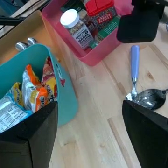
Question: Distance from the end of the fingers to the food packets at [31, 101], please. Give it in inches. Roughly is fine.
Answer: 10 in away.

Question: Is the teal bin at [66, 101] to the gripper's left or to its right?
Answer: Left for the teal bin at [66, 101].

Question: how far ahead along the gripper direction is the teal bin at [66, 101]
Give it in inches. Roughly is fine.
Answer: Roughly 8 in.

